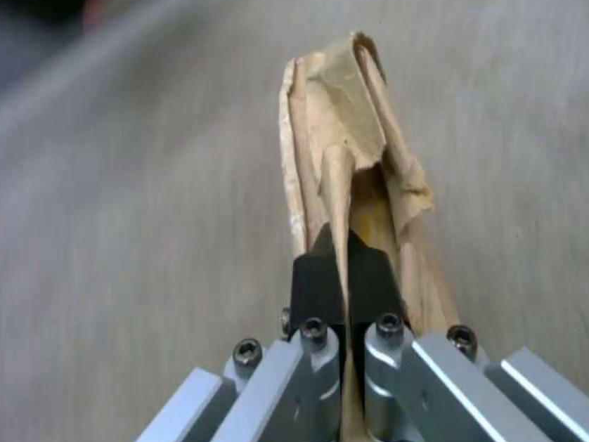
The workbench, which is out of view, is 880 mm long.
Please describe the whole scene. A gripper with silver metal parts and black fingertips reaches in from the bottom of the photo and pinches a crumpled piece of brown paper. Behind it is a plain greyish surface, with a darker area in the top left corner.
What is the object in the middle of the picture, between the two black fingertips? Crumpled brown paper, possibly a bag
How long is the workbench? 880 mm
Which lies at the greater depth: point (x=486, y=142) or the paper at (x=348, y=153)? point (x=486, y=142)
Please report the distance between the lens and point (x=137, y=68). 65.4 centimeters
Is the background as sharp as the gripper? No, the background is blurrier than the gripper.
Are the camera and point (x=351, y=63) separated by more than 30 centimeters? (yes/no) no
